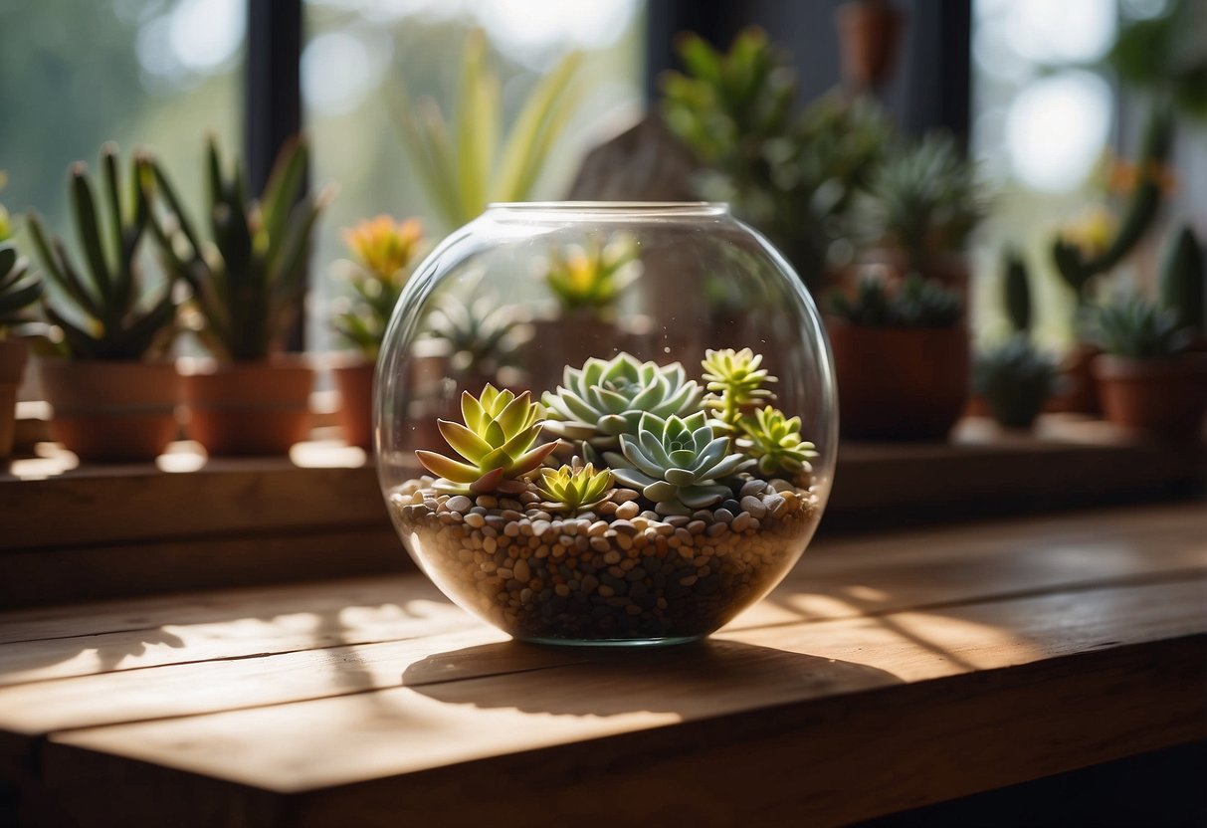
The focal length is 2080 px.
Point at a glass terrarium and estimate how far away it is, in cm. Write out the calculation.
Location: (606, 420)
Edges: (378, 409), (834, 427)
Span in the image = √((834 - 378)² + (427 - 409)²) = 456 px
True span ≈ 24.4 cm
Depth = focal length × true span / span in the image = 2080 × 24.4 / 456 = 111.3 cm
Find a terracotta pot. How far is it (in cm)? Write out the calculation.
Location: (112, 407)
Edges: (46, 396), (176, 419)
Span in the image = √((176 - 46)² + (419 - 396)²) = 132 px
True span ≈ 8.4 cm
Depth = focal length × true span / span in the image = 2080 × 8.4 / 132 = 132.4 cm
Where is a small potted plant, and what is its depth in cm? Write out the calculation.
Location: (108, 322)
Edges: (101, 148), (116, 460)
Span in the image = √((116 - 101)² + (460 - 148)²) = 312 px
True span ≈ 19.8 cm
Depth = focal length × true span / span in the image = 2080 × 19.8 / 312 = 132.0 cm
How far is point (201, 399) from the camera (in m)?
1.381
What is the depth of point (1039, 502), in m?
1.702
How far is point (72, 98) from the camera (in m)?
1.560
